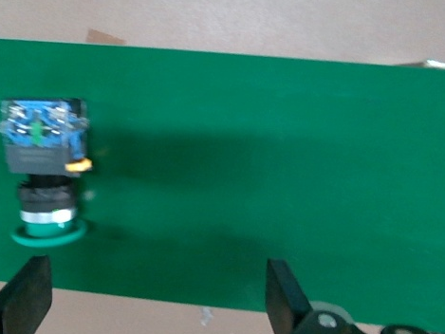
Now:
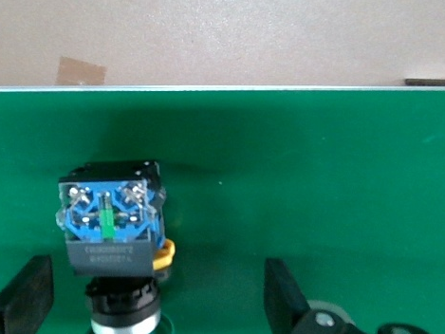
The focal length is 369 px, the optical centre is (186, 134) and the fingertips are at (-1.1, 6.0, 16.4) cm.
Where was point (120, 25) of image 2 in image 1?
[140, 6]
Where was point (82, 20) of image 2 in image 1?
[109, 0]
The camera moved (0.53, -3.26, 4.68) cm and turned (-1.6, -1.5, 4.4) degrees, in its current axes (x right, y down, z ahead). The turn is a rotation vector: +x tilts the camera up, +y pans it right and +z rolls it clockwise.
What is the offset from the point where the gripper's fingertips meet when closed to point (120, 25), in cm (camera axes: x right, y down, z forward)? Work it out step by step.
Same point in image 1: (140, 6)
Lens distortion: small
Corrected for the turn = (140, 6) rotated by (1.6, 1.5, -4.4) degrees = (139, -2)
Shift in y = -2 − 25 = -27 px
Pixels from centre = -2 − 134 = -136 px
Depth = (focal length × move down − pixels from centre × move ahead) / shift = (369 × (-3.26) − (-136) × 4.68) / (-27) = (-1202.94 − (-636.48)) / (-27) = -566.46 / (-27) = 21.0 cm
Right of the camera = (x − centre x) × depth / focal length = (120 − 186) × 21.0 / 369 = -3.8 cm
Down from the camera = (y − centre y) × depth / focal length = (25 − 134) × 21.0 / 369 = -6.2 cm
Offset = (right, down, depth) − fingertips = (-3.8, -6.2, 21.0) − (-1.1, 6.0, 16.4) = (-2.7, -12.2, 4.6) cm
Between the fingers? no
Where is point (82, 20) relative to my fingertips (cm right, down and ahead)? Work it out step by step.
Same point in image 1: (109, 0)
Lens distortion: small
Corrected for the turn = (109, 0) rotated by (1.6, 1.5, -4.4) degrees = (108, -5)
Shift in x = 108 − 82 = 26 px
Pixels from centre = 108 − 186 = -78 px
Depth = (focal length × move right − pixels from centre × move ahead) / shift = (369 × 0.53 − (-78) × 4.68) / 26 = (195.57 − (-365.04)) / 26 = 560.61 / 26 = 21.6 cm
Right of the camera = (x − centre x) × depth / focal length = (82 − 186) × 21.6 / 369 = -6.1 cm
Down from the camera = (y − centre y) × depth / focal length = (20 − 134) × 21.6 / 369 = -6.7 cm
Offset = (right, down, depth) − fingertips = (-6.1, -6.7, 21.6) − (-1.1, 6.0, 16.4) = (-5.0, -12.7, 5.2) cm
Between the fingers? no
